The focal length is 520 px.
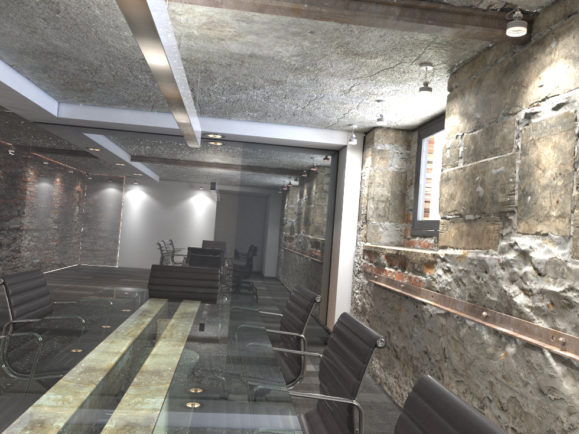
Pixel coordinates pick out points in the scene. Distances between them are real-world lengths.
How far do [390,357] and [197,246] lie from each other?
235cm

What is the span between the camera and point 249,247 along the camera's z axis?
5.32m

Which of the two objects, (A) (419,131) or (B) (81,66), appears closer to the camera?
(B) (81,66)

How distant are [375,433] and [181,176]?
3206 millimetres

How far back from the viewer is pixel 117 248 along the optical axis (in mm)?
5196

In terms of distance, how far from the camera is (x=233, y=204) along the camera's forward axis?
5.33 m

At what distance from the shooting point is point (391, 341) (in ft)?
12.3

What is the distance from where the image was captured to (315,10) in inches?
85.7

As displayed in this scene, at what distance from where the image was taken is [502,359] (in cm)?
230

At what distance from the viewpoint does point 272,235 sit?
17.5ft

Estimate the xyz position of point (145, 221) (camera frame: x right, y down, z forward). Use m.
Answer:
(-1.44, 0.04, 5.23)

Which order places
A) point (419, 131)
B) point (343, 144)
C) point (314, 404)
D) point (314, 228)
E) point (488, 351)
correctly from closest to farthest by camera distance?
point (488, 351) → point (314, 404) → point (419, 131) → point (343, 144) → point (314, 228)

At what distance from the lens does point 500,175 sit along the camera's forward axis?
7.95ft

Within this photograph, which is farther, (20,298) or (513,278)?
(20,298)

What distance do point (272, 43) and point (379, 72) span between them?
0.74 meters

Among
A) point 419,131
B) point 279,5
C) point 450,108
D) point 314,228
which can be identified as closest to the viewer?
point 279,5

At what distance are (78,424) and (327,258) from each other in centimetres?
441

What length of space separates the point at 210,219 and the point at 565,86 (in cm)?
383

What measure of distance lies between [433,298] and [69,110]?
11.9ft

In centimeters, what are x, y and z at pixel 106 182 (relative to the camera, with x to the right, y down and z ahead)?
(-181, -35, 519)

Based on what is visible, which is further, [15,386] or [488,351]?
[488,351]

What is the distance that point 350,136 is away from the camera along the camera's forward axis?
5.07 meters

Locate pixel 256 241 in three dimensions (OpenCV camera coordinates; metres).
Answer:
(-0.33, 0.25, 5.33)
